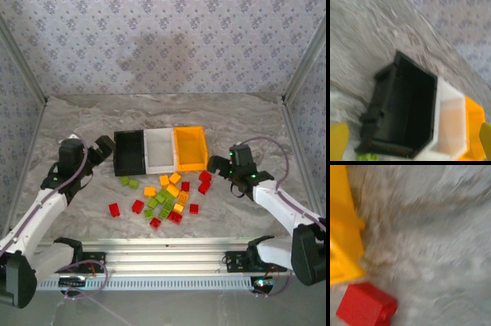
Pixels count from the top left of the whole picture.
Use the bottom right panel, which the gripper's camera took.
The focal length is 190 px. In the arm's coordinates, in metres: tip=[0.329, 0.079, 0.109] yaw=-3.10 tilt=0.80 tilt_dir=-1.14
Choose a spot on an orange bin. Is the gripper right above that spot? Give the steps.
Orange bin: at (334, 219)
Where the gripper would land: (439, 288)
Offset right in the image ~ -0.082 m
Offset up in the image ~ 0.061 m
Image right, in the arm's axes = (cos(yaw), sin(yaw)) = (cos(-3.10), sin(-3.10)) = (-0.999, -0.042)
Image up, in the arm's axes = (-sin(yaw), cos(yaw)) = (0.042, -0.999)
Move = offset right * image right + offset up * image up = -0.082 * (-0.999, -0.042) + 0.061 * (0.042, -0.999) = (0.084, -0.057) m
Target = tip + move = (0.329, 0.079) + (0.084, -0.057) = (0.413, 0.022) m
Length of the move = sqrt(0.084**2 + (-0.057)**2) = 0.102 m
Lined up (within 0.02 m)? 0.102 >= 0.02, so no
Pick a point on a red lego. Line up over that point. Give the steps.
Red lego: at (367, 305)
Where the gripper would land: (439, 288)
Offset right in the image ~ -0.057 m
Offset up in the image ~ -0.013 m
Image right, in the arm's axes = (cos(yaw), sin(yaw)) = (cos(-3.10), sin(-3.10)) = (-0.999, -0.042)
Image up, in the arm's axes = (-sin(yaw), cos(yaw)) = (0.042, -0.999)
Move = offset right * image right + offset up * image up = -0.057 * (-0.999, -0.042) + (-0.013) * (0.042, -0.999) = (0.056, 0.015) m
Target = tip + move = (0.329, 0.079) + (0.056, 0.015) = (0.385, 0.094) m
Length of the move = sqrt(0.056**2 + 0.015**2) = 0.058 m
Lined up to begin with (within 0.02 m)? 0.058 >= 0.02, so no
